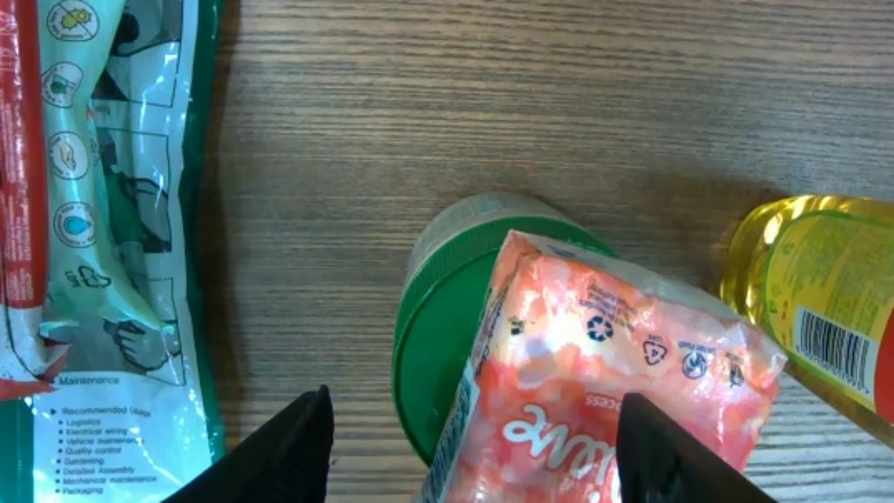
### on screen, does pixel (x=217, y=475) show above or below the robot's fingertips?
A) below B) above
A

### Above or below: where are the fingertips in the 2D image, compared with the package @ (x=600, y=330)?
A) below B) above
A

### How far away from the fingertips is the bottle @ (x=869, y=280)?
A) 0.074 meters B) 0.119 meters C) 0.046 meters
B

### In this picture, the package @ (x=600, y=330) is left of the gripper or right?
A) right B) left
A

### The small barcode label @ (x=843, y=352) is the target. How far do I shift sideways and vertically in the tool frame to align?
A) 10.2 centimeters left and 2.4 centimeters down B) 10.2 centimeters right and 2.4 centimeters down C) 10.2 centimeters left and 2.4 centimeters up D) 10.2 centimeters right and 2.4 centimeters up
B

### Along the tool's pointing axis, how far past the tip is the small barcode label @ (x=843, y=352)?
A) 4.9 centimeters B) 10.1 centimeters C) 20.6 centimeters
A

